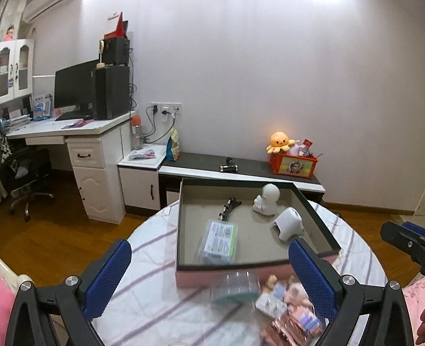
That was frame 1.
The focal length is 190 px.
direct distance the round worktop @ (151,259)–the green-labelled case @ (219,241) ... 11.9 cm
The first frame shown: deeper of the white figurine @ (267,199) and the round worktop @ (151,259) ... the white figurine
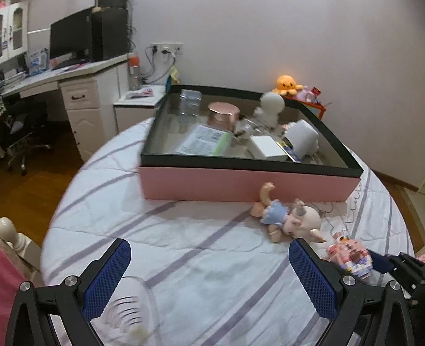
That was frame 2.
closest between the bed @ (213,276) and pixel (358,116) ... the bed @ (213,276)
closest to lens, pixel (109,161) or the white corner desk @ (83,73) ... pixel (109,161)
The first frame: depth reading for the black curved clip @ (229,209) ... 41.2 cm
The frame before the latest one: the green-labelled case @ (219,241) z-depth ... 29.8 cm
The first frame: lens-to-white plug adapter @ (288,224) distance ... 33.9 cm
